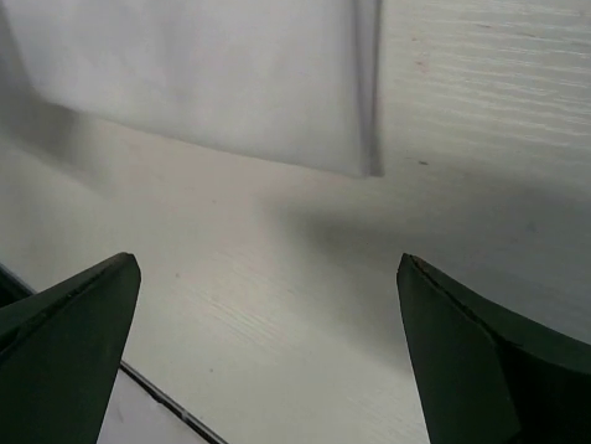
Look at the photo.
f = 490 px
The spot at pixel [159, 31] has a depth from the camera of 20.5 centimeters.
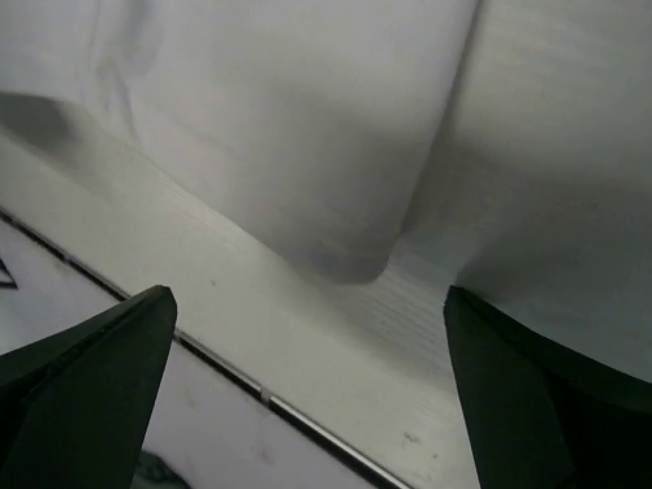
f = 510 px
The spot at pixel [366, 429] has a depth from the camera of 23.4 centimeters.
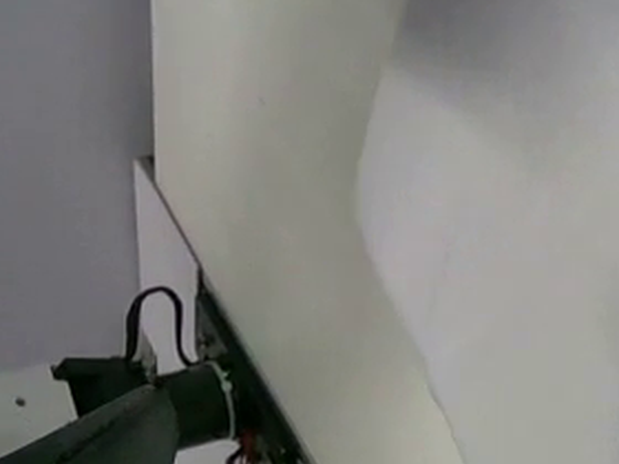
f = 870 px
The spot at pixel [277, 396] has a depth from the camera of 64.3 centimeters.
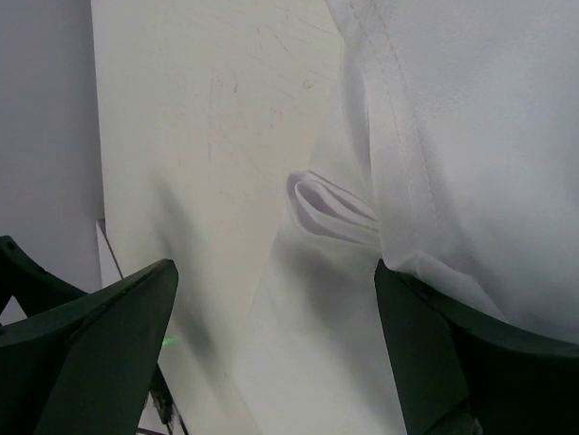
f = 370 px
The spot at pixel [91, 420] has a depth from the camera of 8.6 centimeters.
